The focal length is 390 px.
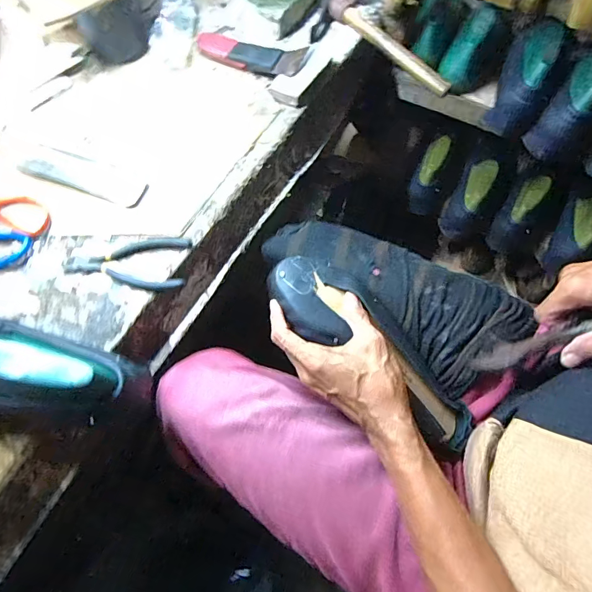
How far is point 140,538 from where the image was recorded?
751 millimetres

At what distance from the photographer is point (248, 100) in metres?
0.562

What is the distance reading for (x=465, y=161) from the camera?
2.804ft

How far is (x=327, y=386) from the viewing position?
14.96 inches

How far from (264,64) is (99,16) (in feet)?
0.799

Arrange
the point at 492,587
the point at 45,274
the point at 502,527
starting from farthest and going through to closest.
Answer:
the point at 45,274 > the point at 502,527 > the point at 492,587

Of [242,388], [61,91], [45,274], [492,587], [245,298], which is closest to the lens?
[492,587]

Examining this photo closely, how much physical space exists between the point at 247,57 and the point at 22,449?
0.575 meters

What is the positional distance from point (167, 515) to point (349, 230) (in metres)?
0.703

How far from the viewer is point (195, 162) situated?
0.520m

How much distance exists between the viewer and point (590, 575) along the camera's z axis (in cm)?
24.7

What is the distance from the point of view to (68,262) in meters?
0.450

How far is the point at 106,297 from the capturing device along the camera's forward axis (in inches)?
17.24

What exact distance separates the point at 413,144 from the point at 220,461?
0.763 metres

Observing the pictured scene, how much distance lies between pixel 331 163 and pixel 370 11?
0.844 ft

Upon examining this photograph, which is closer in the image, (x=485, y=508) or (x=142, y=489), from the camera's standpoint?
(x=485, y=508)

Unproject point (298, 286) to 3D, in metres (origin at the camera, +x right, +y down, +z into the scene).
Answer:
(0.002, -0.010, 0.420)

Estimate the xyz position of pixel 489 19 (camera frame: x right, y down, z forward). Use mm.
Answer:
(318, -457, 646)

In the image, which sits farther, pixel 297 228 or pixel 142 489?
pixel 142 489

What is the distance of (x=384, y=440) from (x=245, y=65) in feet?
1.799

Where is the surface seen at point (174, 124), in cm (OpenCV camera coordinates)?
(-17.6, -24.8, 54.9)

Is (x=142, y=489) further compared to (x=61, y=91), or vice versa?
(x=142, y=489)

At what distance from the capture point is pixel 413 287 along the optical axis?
464mm
